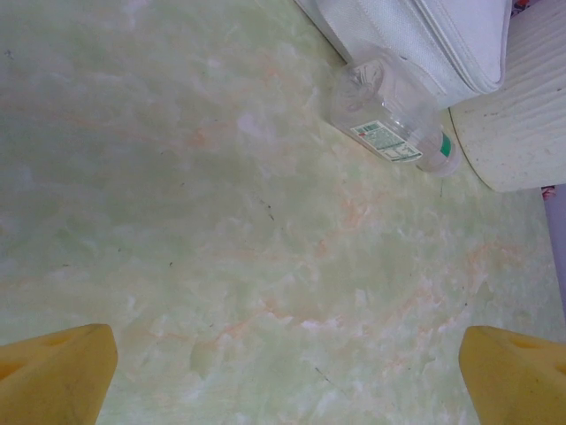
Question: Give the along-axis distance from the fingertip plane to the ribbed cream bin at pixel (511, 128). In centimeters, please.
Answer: 33.7

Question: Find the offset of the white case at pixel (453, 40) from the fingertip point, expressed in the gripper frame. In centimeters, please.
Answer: 13.0 to the right, 5.8 up, 24.0 forward

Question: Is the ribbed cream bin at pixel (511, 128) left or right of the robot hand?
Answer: right

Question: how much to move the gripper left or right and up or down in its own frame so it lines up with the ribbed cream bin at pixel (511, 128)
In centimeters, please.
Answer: 26.1 to the right, 3.9 down

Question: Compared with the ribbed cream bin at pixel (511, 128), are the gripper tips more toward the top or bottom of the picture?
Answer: bottom

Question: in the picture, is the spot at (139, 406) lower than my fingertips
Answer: yes

